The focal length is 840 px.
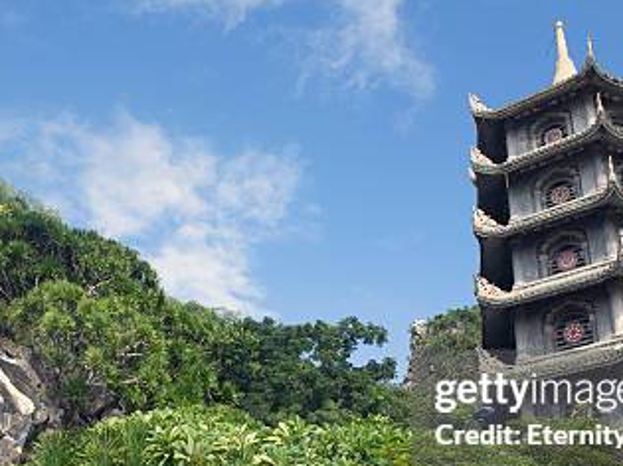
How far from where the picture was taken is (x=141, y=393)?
26762mm

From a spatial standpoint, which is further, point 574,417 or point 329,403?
point 329,403

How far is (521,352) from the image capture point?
2277cm

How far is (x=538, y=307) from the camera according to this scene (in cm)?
2296

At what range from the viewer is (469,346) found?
38.3m

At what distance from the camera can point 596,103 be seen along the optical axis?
2495 centimetres

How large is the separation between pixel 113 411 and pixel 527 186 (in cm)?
1561

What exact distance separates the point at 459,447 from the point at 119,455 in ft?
21.6

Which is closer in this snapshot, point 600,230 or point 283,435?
point 283,435

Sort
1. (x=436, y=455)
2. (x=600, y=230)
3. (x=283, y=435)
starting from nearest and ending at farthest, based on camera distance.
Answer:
(x=436, y=455) < (x=283, y=435) < (x=600, y=230)

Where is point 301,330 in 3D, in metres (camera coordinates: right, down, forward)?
(-0.42, 4.14, 35.12)

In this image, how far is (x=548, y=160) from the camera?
978 inches

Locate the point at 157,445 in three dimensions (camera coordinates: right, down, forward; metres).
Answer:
(-3.28, 4.53, 17.56)

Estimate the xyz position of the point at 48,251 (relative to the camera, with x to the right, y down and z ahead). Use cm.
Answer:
(-1006, 73, 3188)

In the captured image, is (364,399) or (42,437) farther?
(364,399)

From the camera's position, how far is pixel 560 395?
19.9 metres

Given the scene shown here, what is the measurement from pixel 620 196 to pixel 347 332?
16.1 metres

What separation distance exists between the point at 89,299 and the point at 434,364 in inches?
454

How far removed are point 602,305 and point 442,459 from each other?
8.65 m

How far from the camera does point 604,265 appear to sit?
71.2 ft

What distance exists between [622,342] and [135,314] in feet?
51.1

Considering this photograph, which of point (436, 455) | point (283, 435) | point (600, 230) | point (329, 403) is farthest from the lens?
point (329, 403)

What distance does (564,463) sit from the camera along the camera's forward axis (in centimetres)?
1563
